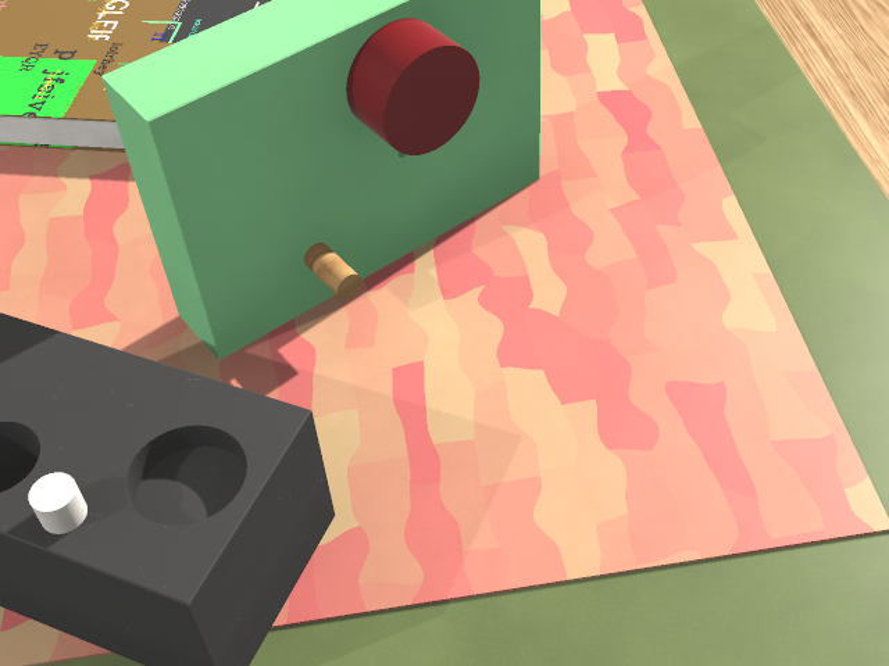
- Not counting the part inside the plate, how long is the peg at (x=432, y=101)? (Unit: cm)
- About 2 cm
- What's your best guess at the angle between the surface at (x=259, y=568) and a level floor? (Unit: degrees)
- About 90 degrees
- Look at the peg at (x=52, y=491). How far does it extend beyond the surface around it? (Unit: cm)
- About 1 cm
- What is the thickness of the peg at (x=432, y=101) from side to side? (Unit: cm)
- About 4 cm
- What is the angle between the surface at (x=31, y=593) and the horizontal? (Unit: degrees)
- About 90 degrees
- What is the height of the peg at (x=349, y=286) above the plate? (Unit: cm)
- About 2 cm
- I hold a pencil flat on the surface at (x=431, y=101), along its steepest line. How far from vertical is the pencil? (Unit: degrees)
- About 0 degrees
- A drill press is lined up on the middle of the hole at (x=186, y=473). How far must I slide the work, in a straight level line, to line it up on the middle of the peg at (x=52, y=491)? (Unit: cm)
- About 4 cm
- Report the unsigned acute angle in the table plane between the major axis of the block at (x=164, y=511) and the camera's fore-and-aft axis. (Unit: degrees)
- About 63 degrees
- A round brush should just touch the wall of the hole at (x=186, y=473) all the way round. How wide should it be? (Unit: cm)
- About 4 cm
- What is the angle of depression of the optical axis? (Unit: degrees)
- About 48 degrees
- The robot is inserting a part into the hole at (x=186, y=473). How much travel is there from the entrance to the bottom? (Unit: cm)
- About 1 cm
